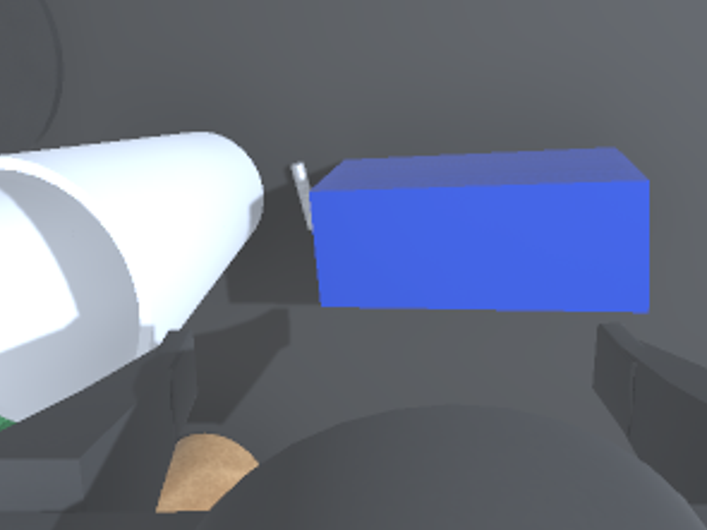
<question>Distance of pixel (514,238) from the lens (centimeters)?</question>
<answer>Maybe 17.3 cm.</answer>
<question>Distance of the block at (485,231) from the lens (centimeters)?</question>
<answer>Maybe 17.4 cm.</answer>
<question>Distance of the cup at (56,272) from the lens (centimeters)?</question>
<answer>Maybe 19.8 cm.</answer>
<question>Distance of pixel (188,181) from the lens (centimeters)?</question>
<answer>Maybe 17.7 cm.</answer>
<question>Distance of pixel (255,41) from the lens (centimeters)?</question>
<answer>Maybe 21.4 cm.</answer>
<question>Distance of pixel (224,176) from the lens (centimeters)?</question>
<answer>Maybe 20.1 cm.</answer>
